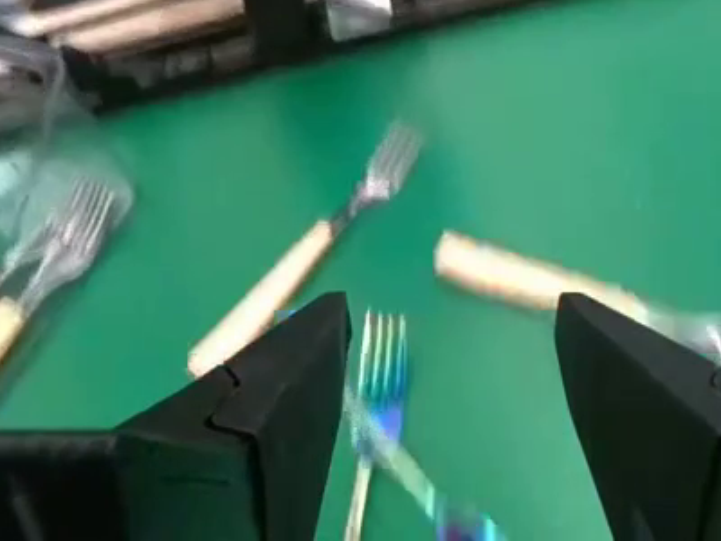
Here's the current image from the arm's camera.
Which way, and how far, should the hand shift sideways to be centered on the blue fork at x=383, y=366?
left by 1.5 cm

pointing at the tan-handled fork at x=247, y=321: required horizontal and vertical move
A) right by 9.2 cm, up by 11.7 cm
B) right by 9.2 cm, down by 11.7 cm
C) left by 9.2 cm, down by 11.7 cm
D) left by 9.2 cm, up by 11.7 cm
C) left by 9.2 cm, down by 11.7 cm

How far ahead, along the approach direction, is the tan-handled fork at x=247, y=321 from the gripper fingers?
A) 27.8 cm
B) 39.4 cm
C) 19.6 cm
C) 19.6 cm

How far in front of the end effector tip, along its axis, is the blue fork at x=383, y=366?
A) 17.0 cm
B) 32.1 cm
A) 17.0 cm

